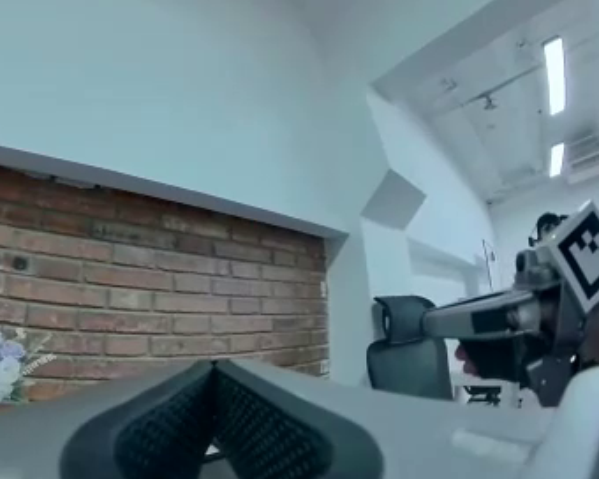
The depth of the surface at (67, 95) is 0.407 metres.
Of the two, the surface at (37, 273) and the surface at (349, 317), the one nearest the camera is the surface at (37, 273).
The real-world distance between the surface at (64, 99) and the surface at (37, 273) is approximately 0.430 metres.
